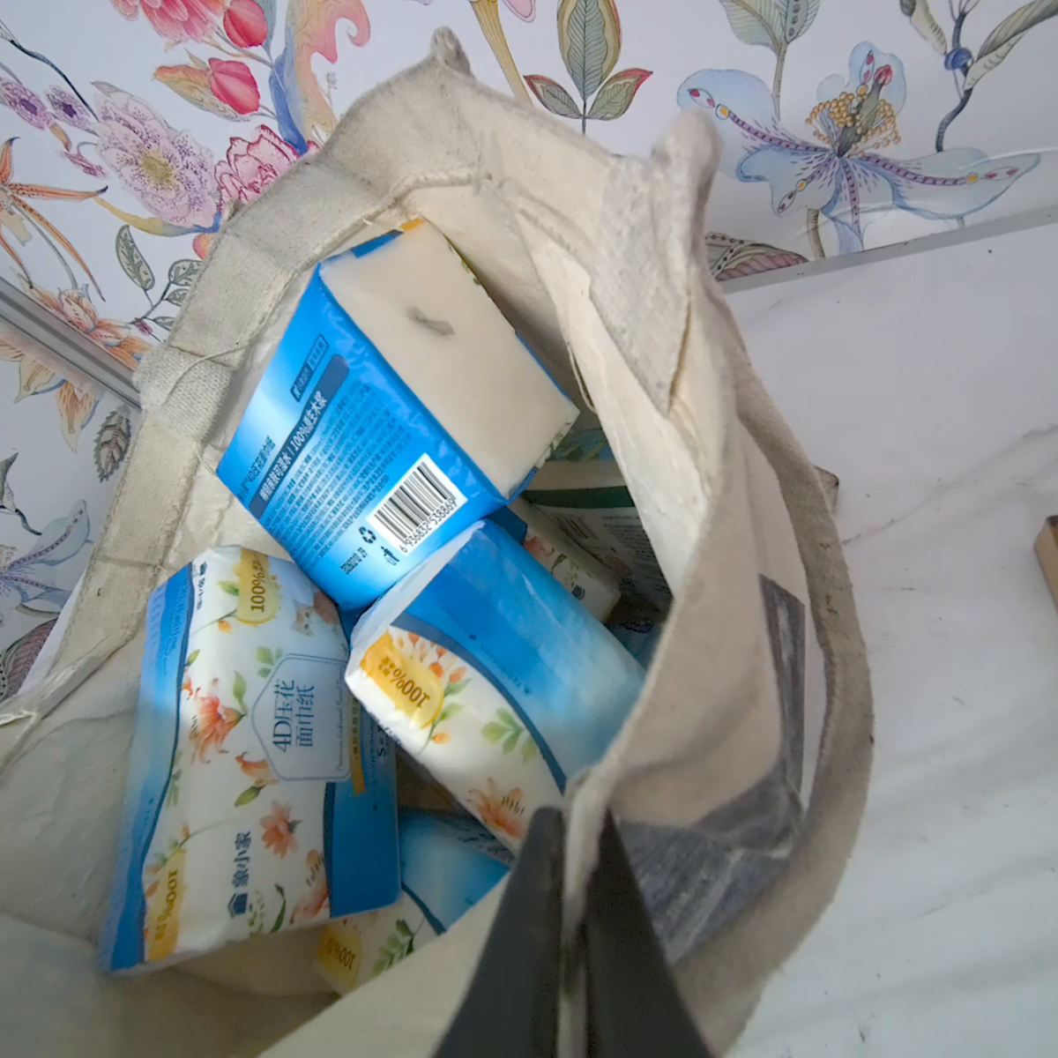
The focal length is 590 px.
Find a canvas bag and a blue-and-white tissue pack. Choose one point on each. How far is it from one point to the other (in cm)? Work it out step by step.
Canvas bag: at (606, 262), depth ≈ 13.8 cm
Blue-and-white tissue pack: at (406, 413), depth ≈ 18.4 cm
Offset across the image ≈ 6.4 cm
Depth offset = 18.4 - 13.8 = 4.6 cm
Distance = √(offset across the image² + depth offset²) = √(6.4² + 4.6²) = 7.9 cm
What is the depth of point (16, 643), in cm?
71.5
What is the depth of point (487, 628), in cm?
17.9
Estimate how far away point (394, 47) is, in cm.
41.6
